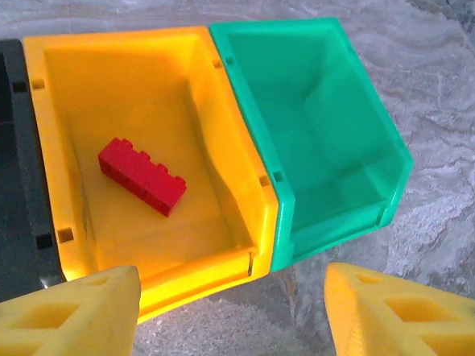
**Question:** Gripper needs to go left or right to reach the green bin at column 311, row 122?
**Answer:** right

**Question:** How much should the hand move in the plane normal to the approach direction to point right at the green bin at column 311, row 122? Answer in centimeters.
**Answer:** 8.1 cm to the right, 2.9 cm down

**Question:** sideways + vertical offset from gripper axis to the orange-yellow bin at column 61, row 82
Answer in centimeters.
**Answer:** 11.6 cm to the left, 2.9 cm up

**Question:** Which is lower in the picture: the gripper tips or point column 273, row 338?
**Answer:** point column 273, row 338

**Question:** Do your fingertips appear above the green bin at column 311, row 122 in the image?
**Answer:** no

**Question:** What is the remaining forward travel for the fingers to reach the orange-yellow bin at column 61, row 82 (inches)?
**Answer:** 5.8 in

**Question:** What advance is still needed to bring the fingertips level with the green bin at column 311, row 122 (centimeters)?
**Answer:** 23.6 cm

